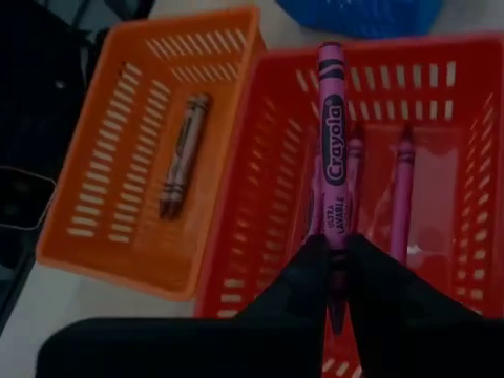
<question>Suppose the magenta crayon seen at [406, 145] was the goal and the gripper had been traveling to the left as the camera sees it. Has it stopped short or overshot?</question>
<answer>Overshot</answer>
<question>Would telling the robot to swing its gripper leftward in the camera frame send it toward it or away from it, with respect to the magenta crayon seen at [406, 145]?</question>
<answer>Away from it</answer>
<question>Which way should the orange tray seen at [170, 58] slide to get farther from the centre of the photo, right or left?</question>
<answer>Left</answer>
